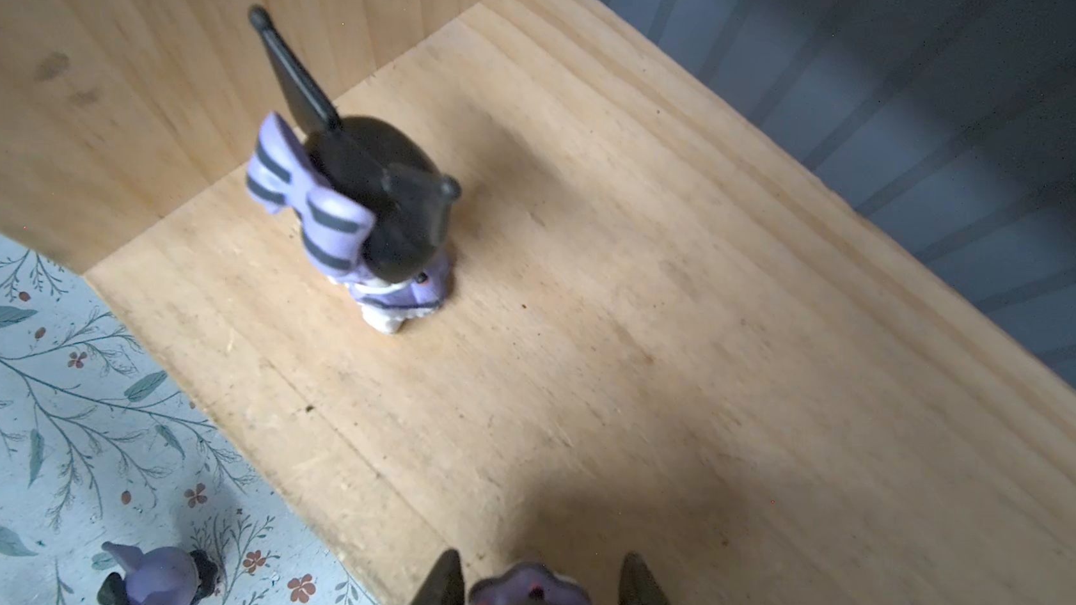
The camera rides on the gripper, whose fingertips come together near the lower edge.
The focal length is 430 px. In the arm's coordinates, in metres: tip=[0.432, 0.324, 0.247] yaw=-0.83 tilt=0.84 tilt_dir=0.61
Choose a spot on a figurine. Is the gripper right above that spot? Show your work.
Figurine: at (171, 577)
Where the gripper would land: (538, 574)
Offset right in the image ≈ -0.176 m
Offset up in the image ≈ -0.022 m
Image right, in the arm's axes = (cos(yaw), sin(yaw)) = (cos(-0.83), sin(-0.83)) = (0.675, -0.738)
Image up, in the arm's axes = (-sin(yaw), cos(yaw)) = (0.738, 0.675)
Move = offset right × image right + offset up × image up = -0.176 × (0.675, -0.738) + (-0.022) × (0.738, 0.675) = (-0.135, 0.115) m
Goal = tip + move = (0.432, 0.324) + (-0.135, 0.115) = (0.297, 0.439) m
Distance to move = √((-0.135)² + 0.115²) = 0.177 m
Lined up (within 0.02 m)? 0.177 ≥ 0.02, so no
